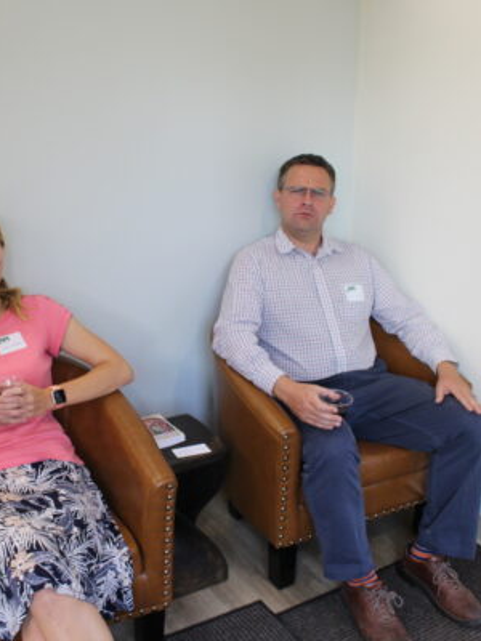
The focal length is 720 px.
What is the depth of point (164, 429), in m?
2.514
